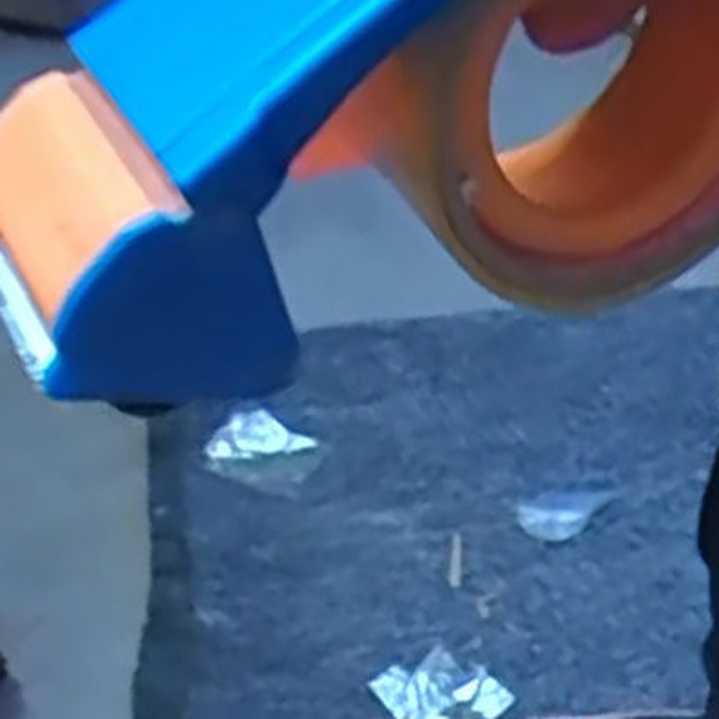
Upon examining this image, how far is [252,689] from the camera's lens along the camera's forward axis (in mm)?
736

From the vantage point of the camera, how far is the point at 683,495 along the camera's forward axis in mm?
787

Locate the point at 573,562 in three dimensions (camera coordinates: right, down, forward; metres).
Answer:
(0.123, 0.117, 0.765)

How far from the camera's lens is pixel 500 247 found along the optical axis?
10.43 inches

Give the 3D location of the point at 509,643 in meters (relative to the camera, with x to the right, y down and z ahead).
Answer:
(0.083, 0.158, 0.735)

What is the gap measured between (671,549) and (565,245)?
0.523m

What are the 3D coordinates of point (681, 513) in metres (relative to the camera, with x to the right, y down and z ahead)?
(0.191, 0.090, 0.779)

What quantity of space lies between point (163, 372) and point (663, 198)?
0.110 metres

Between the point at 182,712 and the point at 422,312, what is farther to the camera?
the point at 422,312

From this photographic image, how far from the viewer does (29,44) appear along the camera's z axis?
1437 mm

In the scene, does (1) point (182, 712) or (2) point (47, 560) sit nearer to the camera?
(1) point (182, 712)

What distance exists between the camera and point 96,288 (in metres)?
0.223

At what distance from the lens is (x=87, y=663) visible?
0.805 meters

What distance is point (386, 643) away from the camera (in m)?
0.746

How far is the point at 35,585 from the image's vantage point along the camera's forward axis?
833mm

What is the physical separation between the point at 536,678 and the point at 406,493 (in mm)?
151

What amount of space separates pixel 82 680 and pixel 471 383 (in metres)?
0.300

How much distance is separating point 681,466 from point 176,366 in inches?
24.20

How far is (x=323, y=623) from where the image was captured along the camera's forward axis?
75.9cm

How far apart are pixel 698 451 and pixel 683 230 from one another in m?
0.553
